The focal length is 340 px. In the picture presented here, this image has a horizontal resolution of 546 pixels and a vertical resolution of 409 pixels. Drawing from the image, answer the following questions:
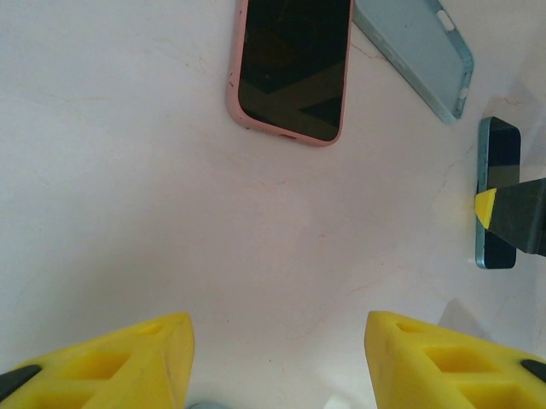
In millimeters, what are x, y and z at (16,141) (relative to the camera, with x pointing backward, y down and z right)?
(-122, -23, -95)

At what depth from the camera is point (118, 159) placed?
0.141 m

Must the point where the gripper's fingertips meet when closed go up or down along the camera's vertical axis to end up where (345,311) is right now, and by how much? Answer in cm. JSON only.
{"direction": "down", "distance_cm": 3.4}

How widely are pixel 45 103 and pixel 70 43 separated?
0.027 m

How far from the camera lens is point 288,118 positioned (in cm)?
18.0

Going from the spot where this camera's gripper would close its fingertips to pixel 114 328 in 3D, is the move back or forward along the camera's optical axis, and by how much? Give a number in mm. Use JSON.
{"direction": "forward", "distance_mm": 46}

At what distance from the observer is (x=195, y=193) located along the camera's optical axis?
160 mm

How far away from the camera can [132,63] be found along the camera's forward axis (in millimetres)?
145

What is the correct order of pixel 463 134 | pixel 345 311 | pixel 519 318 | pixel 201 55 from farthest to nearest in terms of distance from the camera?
1. pixel 519 318
2. pixel 463 134
3. pixel 345 311
4. pixel 201 55

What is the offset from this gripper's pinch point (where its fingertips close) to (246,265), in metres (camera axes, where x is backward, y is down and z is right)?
(-0.081, -0.003, -0.016)

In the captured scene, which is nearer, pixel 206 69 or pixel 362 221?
pixel 206 69

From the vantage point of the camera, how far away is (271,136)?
0.186m

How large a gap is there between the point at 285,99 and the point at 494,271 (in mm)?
291

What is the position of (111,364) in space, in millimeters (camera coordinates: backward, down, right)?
(-73, 35, -36)

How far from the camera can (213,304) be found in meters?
0.164

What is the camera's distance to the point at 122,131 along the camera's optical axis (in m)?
0.143

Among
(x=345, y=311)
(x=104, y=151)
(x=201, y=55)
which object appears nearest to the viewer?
(x=104, y=151)

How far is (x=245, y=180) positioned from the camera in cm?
17.6

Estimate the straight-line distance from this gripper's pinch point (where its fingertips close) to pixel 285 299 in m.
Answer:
0.097

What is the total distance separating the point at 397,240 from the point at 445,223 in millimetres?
67

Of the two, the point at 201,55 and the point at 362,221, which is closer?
the point at 201,55

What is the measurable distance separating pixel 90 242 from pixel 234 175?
72 millimetres

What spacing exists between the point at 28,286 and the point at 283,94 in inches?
5.61

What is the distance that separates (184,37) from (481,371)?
0.168 metres

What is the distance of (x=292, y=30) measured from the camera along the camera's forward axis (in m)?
0.182

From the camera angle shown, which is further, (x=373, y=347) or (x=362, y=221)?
(x=362, y=221)

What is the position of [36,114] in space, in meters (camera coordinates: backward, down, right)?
(-0.126, -0.034, -0.090)
